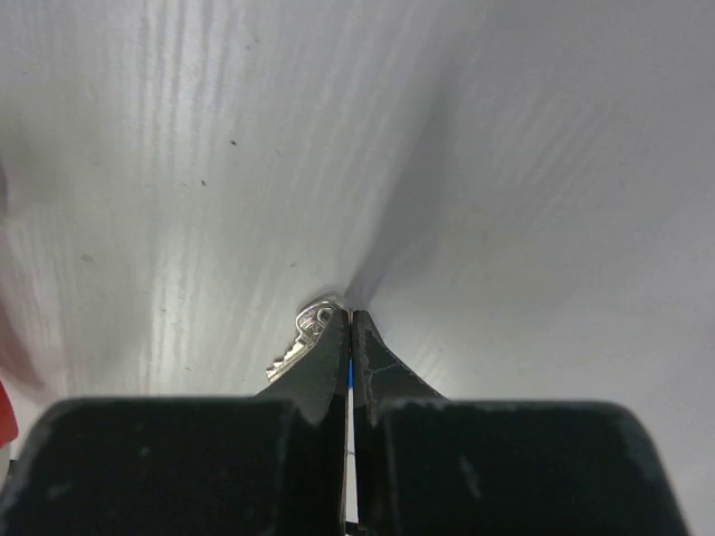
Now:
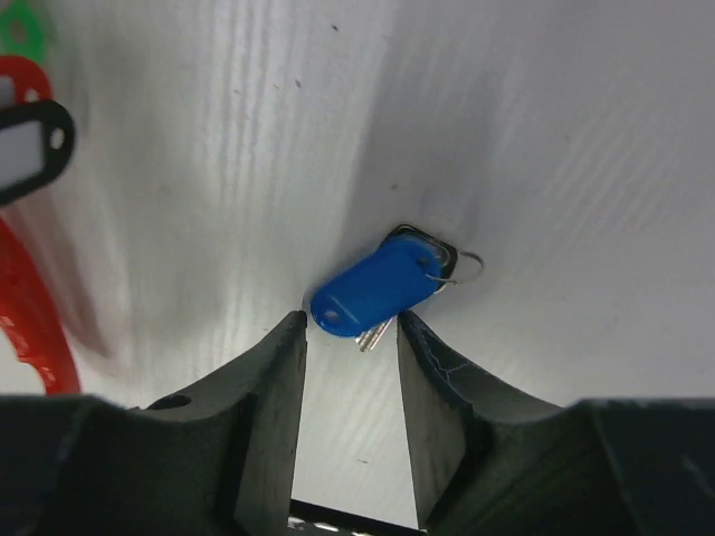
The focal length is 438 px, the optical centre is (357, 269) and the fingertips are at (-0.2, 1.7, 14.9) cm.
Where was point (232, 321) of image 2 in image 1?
[157, 360]
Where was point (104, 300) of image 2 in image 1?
[37, 343]
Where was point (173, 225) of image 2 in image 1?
[97, 285]
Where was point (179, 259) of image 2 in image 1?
[105, 312]
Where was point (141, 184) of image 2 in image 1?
[64, 253]
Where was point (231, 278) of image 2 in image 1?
[154, 328]
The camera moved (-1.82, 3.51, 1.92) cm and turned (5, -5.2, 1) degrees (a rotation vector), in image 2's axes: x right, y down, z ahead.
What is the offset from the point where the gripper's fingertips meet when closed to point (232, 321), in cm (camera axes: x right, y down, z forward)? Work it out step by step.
Match in image 1: (157, 360)
Lens distortion: small
Corrected for the turn = (157, 360) rotated by (-5, 5.2, -1) degrees = (201, 400)
Disparity in y = 400 - 321 = 79 px
Pixels from centre = 400 - 269 = 131 px
Depth = (focal length * move down - pixels from centre * move ahead) / disparity = (438 * 3.51 - 131 * 1.92) / 79 = (1537.38 - 251.52) / 79 = 1285.86 / 79 = 16.3 cm
Right of the camera = (x - centre x) * depth / focal length = (232 - 357) * 16.3 / 438 = -4.7 cm
Down from the camera = (y - centre y) * depth / focal length = (321 - 269) * 16.3 / 438 = 1.9 cm
Offset = (right, down, depth) - fingertips = (-4.7, 1.9, 16.3) - (-0.2, 1.7, 14.9) = (-4.5, 0.2, 1.4) cm
Would closing now pinch that exact spot? maybe
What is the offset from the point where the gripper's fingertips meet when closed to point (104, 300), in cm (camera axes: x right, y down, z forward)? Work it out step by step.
Match in image 1: (37, 343)
Lens distortion: small
Corrected for the turn = (37, 343) rotated by (-5, 5.2, -1) degrees = (91, 382)
Disparity in y = 382 - 300 = 82 px
Pixels from centre = 382 - 269 = 113 px
Depth = (focal length * move down - pixels from centre * move ahead) / disparity = (438 * 3.51 - 113 * 1.92) / 82 = (1537.38 - 216.96) / 82 = 1320.42 / 82 = 16.1 cm
Right of the camera = (x - centre x) * depth / focal length = (104 - 357) * 16.1 / 438 = -9.3 cm
Down from the camera = (y - centre y) * depth / focal length = (300 - 269) * 16.1 / 438 = 1.1 cm
Offset = (right, down, depth) - fingertips = (-9.3, 1.1, 16.1) - (-0.2, 1.7, 14.9) = (-9.1, -0.6, 1.2) cm
Would closing now pinch that exact spot? no
